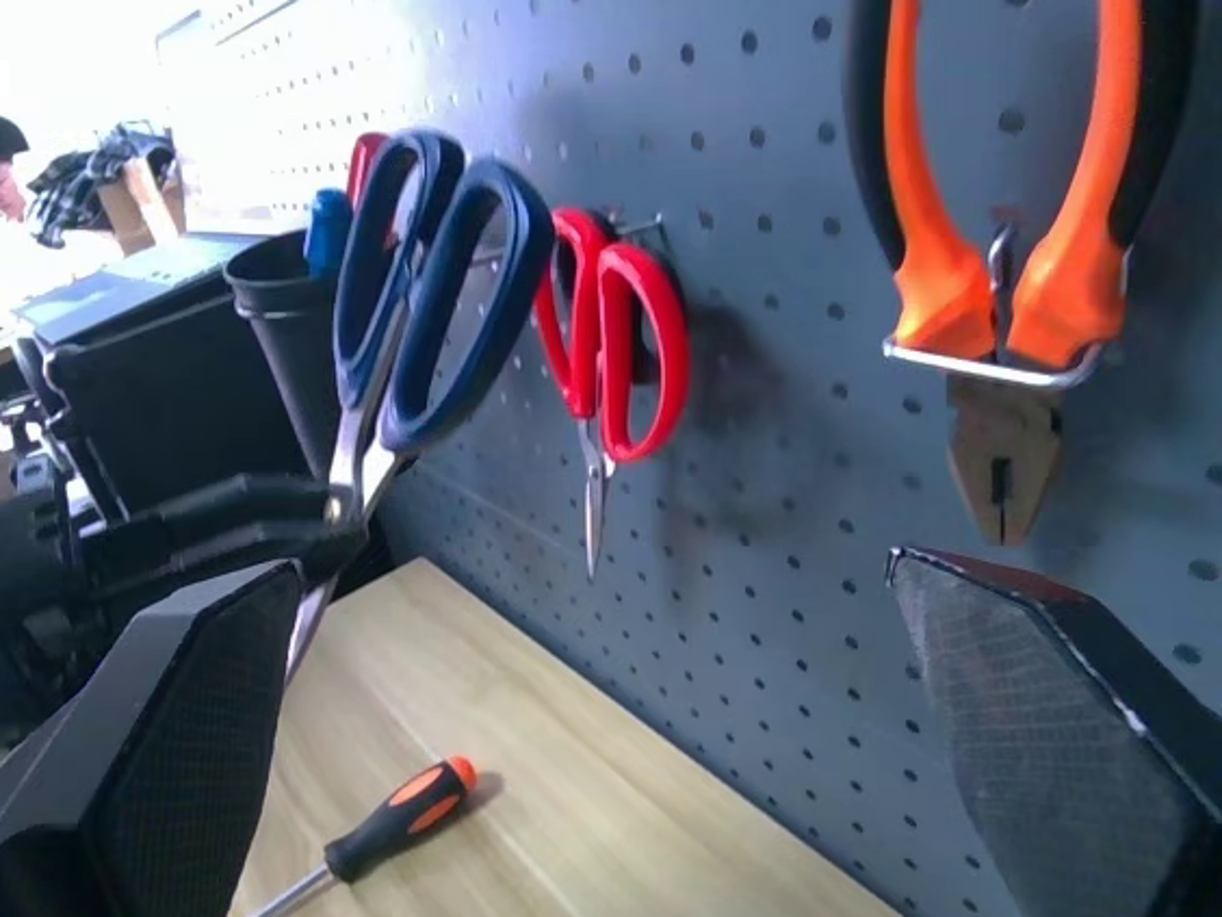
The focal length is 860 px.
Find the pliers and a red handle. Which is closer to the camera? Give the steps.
Pliers: pixel (1071, 295), depth: about 16.0 cm
Red handle: pixel (631, 274), depth: about 25.4 cm
Compare the depths: 16.0 < 25.4
Answer: pliers
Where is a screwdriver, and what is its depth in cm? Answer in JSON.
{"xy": [438, 788], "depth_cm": 44.4}
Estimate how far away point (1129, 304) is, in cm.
17.7
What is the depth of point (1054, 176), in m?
0.176
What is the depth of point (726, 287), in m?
0.273
